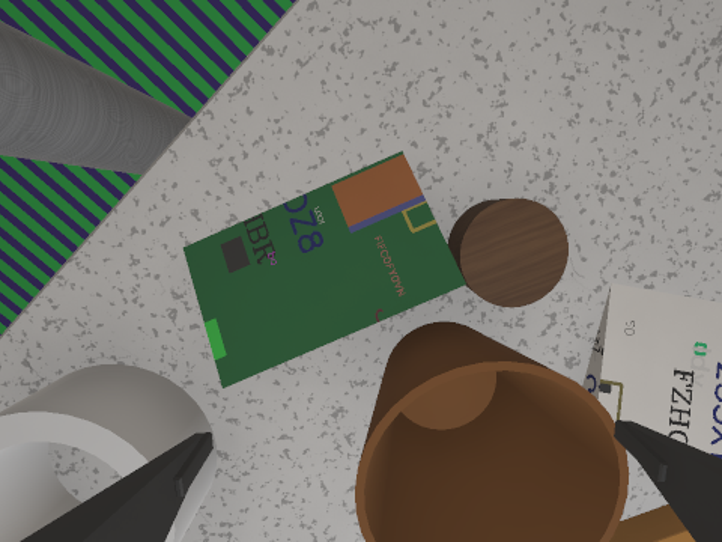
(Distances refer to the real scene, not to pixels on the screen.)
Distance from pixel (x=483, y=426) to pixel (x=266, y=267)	5 in
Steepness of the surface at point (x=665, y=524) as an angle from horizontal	90°
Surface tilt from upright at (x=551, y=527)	9°
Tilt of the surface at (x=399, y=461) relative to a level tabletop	81°
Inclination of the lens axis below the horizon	81°
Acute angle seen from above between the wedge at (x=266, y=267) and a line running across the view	24°
